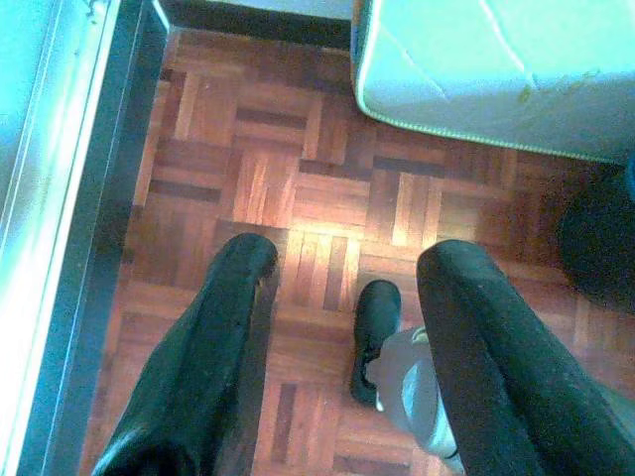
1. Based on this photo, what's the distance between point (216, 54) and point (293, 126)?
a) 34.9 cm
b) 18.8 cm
b
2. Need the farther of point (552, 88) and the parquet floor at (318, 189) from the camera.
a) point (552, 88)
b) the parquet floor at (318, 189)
b
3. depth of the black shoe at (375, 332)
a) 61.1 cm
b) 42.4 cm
a
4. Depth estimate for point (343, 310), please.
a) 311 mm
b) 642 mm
b
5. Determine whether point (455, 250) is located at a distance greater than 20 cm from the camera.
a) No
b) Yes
a
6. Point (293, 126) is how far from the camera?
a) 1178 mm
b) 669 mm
b
